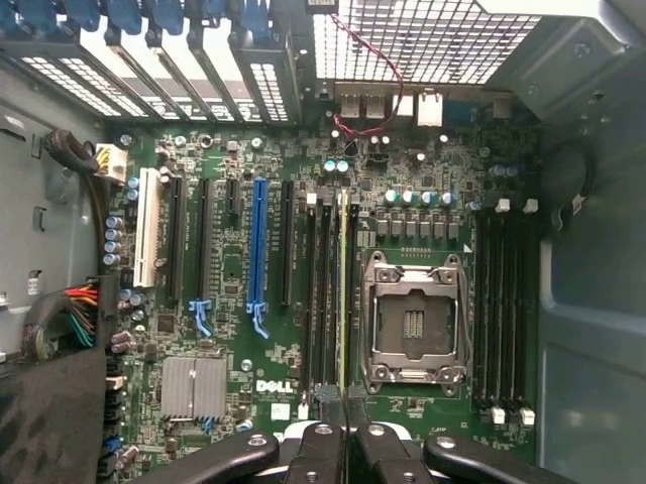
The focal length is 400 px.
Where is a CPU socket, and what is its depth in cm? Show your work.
Pixel: (411, 310)
Opposite edges: (412, 382), (415, 266)
Size in pixels = √((415 − 412)² + (382 − 266)²) = 116 px
Real size ≈ 8.4 cm
Depth = focal length × real size ÷ size in pixels = 400 × 8.4 ÷ 116 = 29.0 cm
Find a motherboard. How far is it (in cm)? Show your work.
Pixel: (290, 262)
Opposite edges: (120, 302), (530, 281)
Size in pixels = √((530 − 120)² + (302 − 281)²) = 411 px
Real size ≈ 30.1 cm
Depth = focal length × real size ÷ size in pixels = 400 × 30.1 ÷ 411 = 29.3 cm
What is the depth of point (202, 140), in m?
0.301
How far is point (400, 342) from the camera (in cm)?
28.9
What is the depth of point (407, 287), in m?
0.286
